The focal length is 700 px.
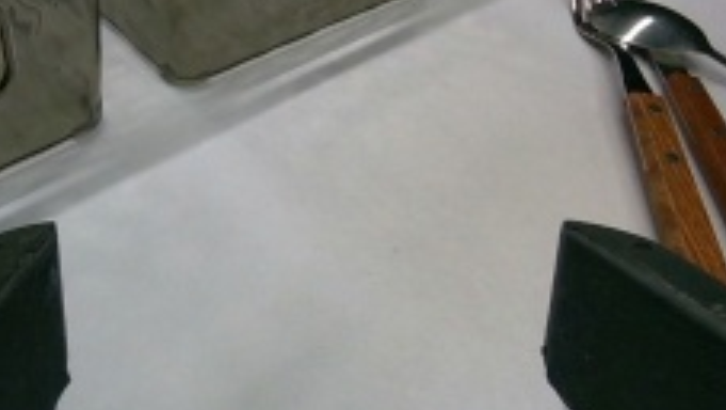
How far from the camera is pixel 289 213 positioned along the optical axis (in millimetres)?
224

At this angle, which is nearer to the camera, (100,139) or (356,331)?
(356,331)

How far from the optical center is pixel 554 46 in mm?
328

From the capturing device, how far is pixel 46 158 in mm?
213

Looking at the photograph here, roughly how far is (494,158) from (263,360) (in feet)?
0.406

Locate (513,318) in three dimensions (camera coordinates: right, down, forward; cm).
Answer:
(4.4, 3.4, 21.7)

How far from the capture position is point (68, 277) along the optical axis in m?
0.187

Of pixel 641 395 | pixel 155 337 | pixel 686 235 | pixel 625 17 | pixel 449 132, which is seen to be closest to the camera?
pixel 641 395

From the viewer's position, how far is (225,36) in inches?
9.70

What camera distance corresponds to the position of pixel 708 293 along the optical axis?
3.26 inches

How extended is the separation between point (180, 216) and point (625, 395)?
0.152m

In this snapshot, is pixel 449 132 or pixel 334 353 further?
pixel 449 132

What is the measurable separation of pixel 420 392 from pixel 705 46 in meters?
0.234

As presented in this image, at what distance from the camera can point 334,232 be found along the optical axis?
22.3 centimetres

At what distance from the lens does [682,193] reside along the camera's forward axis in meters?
0.256

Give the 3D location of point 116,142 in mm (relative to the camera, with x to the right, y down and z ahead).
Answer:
(-83, -21, 225)

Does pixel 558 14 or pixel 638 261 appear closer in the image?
pixel 638 261

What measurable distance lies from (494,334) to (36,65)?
15.4 cm

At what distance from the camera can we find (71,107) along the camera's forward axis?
209 mm

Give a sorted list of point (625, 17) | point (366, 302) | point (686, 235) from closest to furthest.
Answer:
1. point (366, 302)
2. point (686, 235)
3. point (625, 17)

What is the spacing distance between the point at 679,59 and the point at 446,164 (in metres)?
0.138

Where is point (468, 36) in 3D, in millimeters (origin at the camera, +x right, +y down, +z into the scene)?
(45, -74, 317)

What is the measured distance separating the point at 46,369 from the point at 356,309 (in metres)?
0.127
